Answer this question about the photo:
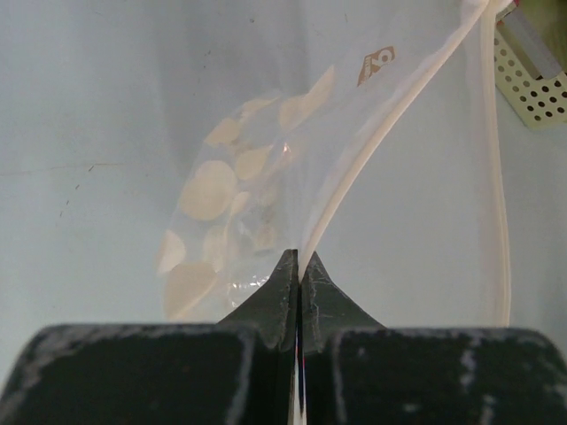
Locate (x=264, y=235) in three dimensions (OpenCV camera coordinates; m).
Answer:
(-0.018, 0.023, 0.369)

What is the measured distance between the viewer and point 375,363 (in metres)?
0.032

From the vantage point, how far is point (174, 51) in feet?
1.214

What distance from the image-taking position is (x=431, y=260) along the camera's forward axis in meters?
0.412

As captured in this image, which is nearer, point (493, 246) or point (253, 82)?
point (253, 82)

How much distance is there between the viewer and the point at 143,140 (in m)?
0.357

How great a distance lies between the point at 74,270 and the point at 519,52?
1.607 ft

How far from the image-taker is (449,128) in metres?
0.429

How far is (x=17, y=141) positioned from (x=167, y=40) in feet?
0.523

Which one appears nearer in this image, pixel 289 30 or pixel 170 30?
pixel 170 30

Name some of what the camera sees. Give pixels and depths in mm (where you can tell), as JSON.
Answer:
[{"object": "transparent zip-top bag", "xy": [255, 177]}, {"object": "pale yellow perforated basket", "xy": [547, 88], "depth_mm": 400}]

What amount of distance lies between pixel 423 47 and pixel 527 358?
472mm

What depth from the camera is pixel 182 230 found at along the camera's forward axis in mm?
357

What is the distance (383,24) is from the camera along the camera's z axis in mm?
422

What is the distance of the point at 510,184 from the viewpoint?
1.453 ft

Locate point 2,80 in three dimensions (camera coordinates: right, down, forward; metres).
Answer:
(-0.239, -0.113, 0.337)

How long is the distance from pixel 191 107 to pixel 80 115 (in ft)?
0.317

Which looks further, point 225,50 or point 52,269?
point 225,50
